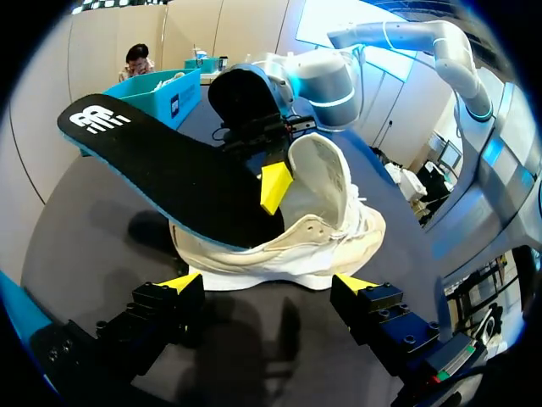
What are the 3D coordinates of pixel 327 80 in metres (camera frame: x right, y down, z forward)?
(0.100, -0.218, 0.237)

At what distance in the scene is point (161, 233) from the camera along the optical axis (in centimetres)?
22.0

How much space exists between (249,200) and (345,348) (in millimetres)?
221

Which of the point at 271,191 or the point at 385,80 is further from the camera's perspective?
the point at 385,80

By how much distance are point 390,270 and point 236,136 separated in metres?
0.324

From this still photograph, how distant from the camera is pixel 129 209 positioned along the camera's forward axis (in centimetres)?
22.9

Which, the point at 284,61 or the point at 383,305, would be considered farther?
the point at 284,61

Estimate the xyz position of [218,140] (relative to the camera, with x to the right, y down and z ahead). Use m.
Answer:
(-0.119, -0.160, 0.394)

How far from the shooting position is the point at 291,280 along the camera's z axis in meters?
0.212

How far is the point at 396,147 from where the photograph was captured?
6.809 ft

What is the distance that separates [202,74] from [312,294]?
1874mm

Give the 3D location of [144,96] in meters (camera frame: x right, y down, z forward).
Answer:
(-0.238, -0.213, 0.229)

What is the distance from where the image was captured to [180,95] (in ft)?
1.200

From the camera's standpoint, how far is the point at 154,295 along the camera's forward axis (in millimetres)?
63

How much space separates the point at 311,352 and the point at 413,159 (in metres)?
3.246

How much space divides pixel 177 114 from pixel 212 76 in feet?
4.506

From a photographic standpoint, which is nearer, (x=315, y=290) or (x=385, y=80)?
(x=315, y=290)

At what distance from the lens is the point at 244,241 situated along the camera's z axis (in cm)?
13.2

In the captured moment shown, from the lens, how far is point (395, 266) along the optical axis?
0.843 feet

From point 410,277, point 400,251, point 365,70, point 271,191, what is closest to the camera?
point 271,191

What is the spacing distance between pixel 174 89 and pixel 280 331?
507mm

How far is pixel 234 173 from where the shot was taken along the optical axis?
13.4cm

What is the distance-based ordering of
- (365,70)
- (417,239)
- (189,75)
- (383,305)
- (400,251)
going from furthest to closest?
1. (365,70)
2. (189,75)
3. (417,239)
4. (400,251)
5. (383,305)
